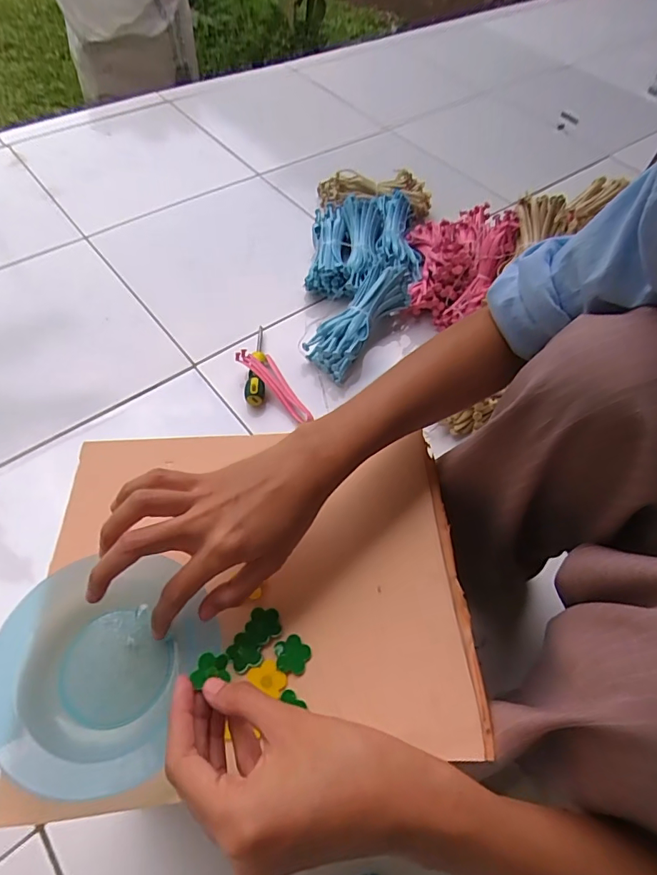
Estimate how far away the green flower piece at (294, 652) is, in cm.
30.8
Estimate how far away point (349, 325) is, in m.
0.737
